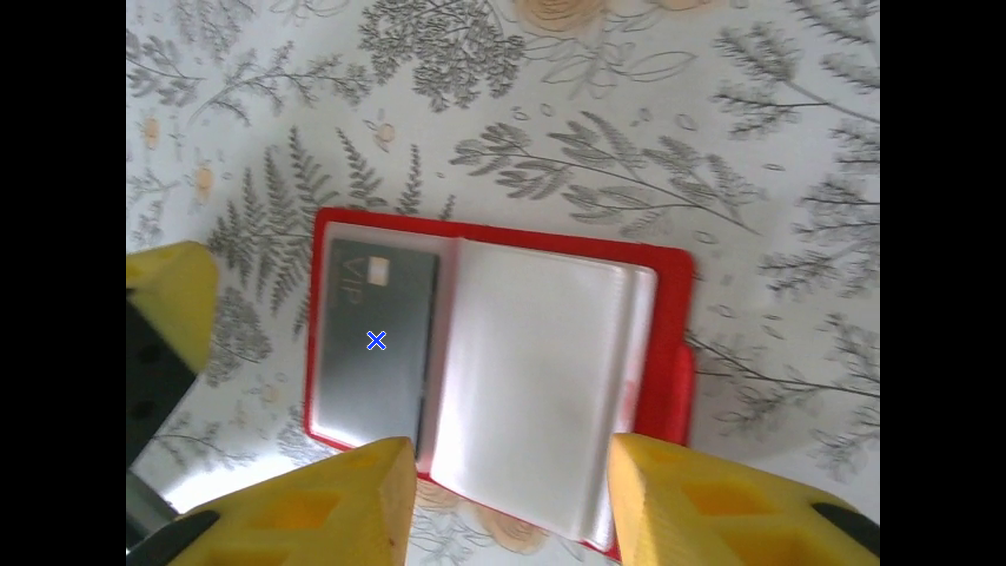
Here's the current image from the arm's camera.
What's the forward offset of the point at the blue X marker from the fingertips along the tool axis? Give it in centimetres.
9.4 centimeters
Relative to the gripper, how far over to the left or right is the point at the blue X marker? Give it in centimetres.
left 5.5 centimeters
